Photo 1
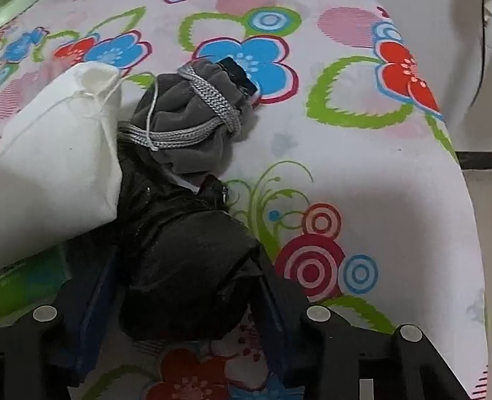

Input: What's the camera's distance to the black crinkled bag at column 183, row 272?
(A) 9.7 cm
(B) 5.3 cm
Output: A
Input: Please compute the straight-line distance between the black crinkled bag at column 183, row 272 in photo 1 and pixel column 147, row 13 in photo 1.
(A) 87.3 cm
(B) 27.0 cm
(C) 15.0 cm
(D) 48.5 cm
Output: B
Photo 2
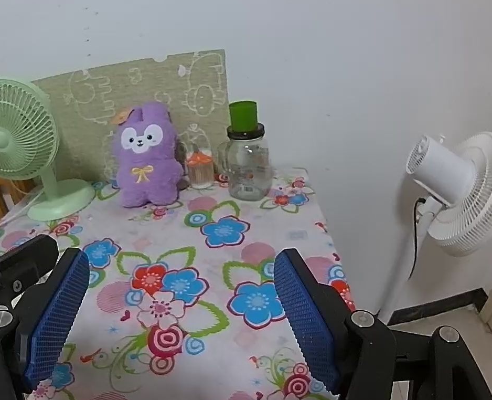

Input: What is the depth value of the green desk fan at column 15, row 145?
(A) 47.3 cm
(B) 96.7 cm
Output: A
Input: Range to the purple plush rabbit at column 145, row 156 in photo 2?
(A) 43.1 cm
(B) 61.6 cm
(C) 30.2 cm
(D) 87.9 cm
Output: B
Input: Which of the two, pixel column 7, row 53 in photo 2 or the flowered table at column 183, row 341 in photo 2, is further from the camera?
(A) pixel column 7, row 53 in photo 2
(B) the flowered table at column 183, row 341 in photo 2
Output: A
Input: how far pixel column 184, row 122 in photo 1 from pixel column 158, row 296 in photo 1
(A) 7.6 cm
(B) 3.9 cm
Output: A
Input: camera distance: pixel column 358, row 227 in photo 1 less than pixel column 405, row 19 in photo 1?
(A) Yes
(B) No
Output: A
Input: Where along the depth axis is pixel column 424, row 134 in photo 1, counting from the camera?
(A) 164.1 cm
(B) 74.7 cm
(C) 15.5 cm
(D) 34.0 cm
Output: C
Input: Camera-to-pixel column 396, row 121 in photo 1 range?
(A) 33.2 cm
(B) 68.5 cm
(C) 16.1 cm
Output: C
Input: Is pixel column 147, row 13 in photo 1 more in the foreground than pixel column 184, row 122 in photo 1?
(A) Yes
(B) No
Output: B
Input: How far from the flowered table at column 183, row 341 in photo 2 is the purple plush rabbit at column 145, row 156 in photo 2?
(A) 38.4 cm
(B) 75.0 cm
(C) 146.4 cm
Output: A
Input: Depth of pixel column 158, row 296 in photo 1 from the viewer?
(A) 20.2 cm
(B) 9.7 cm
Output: B
